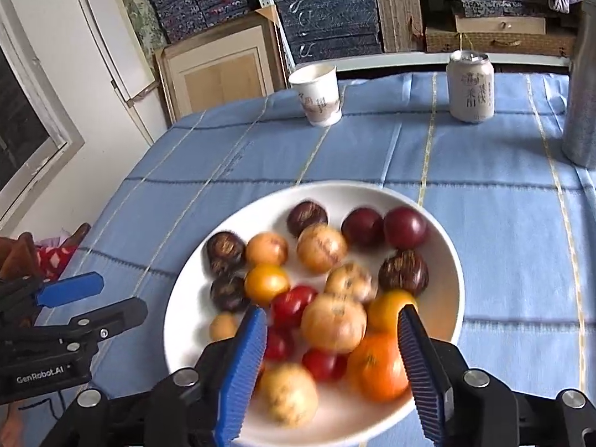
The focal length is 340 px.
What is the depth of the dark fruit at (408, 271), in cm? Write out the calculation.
Actual size ≈ 3.9 cm
Opposite edges: (381, 267), (428, 275)
Size in the image = √((428 - 381)² + (275 - 267)²) = 48 px
Depth = focal length × actual size / size in the image = 340 × 3.9 / 48 = 27.6 cm
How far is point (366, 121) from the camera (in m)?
0.49
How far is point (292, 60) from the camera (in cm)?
132.7
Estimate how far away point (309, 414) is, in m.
0.20
